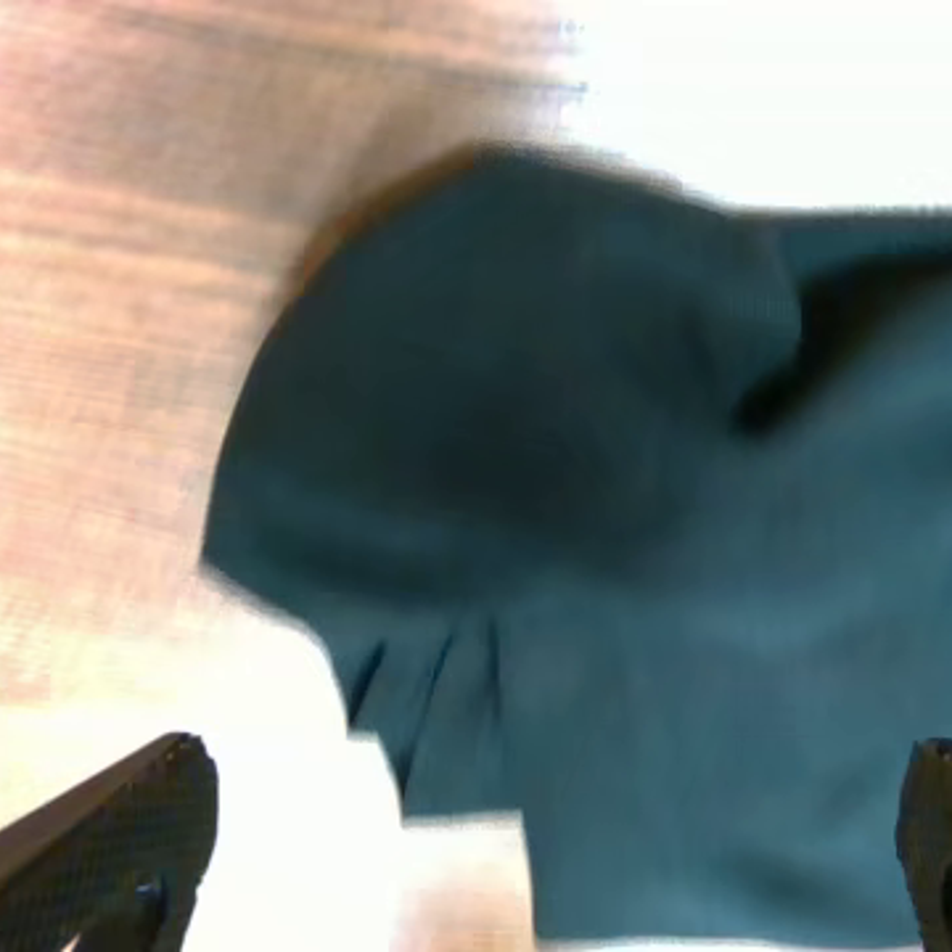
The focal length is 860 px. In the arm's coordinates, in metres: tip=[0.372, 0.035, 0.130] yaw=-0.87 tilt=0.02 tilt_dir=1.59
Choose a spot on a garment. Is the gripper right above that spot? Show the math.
Garment: pixel (725, 501)
Going straight down, the gripper lands at: (564, 396)
Gap right in the picture ≈ 0.041 m
Gap up in the picture ≈ -0.028 m
Picture right, in the arm's axes = (cos(yaw), sin(yaw)) = (cos(-0.87), sin(-0.87)) = (0.645, -0.764)
Picture up, in the arm's axes = (-sin(yaw), cos(yaw)) = (0.764, 0.645)
Move = gap right × picture right + gap up × picture up = 0.041 × (0.645, -0.764) + (-0.028) × (0.764, 0.645) = (0.005, -0.049) m
New position = tip + move = (0.372, 0.035) + (0.005, -0.049) = (0.377, -0.014) m
Distance to move = √(0.005² + (-0.049)²) = 0.049 m
Lined up (within 0.02 m)? 0.049 ≥ 0.02, so no
